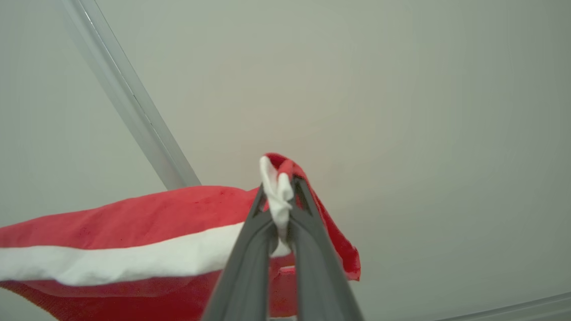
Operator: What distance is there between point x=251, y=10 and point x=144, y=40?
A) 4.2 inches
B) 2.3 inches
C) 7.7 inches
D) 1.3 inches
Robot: C)
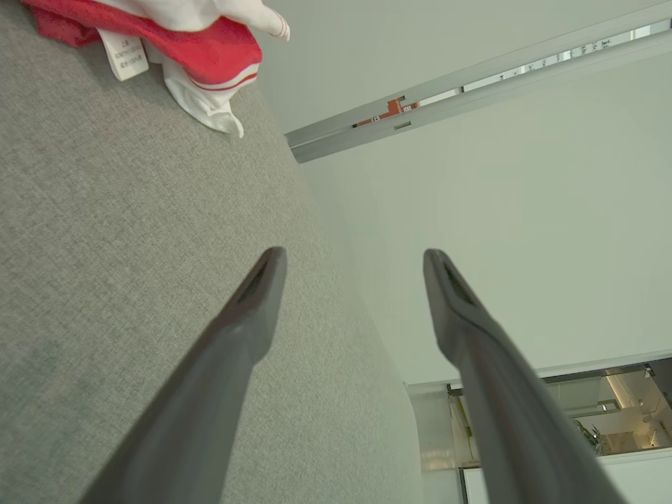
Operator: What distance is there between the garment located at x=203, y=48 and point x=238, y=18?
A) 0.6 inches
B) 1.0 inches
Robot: B)
